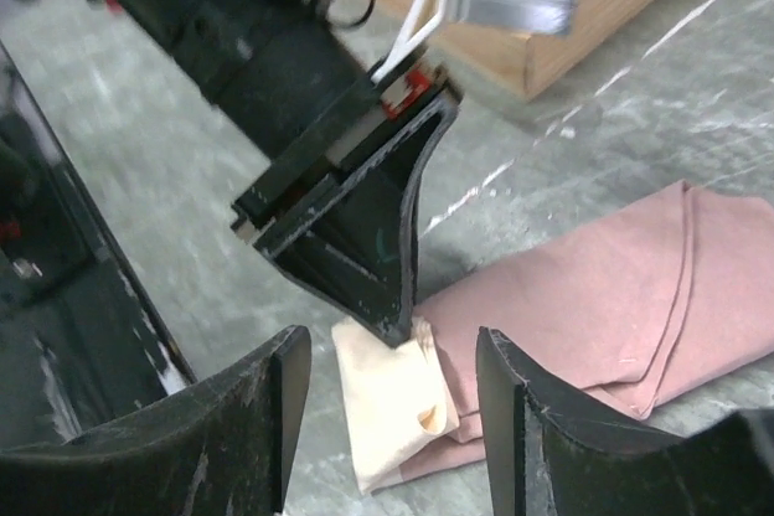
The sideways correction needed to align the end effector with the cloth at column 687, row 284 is 13 cm right.
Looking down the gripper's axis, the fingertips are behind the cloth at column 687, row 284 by 8 cm.
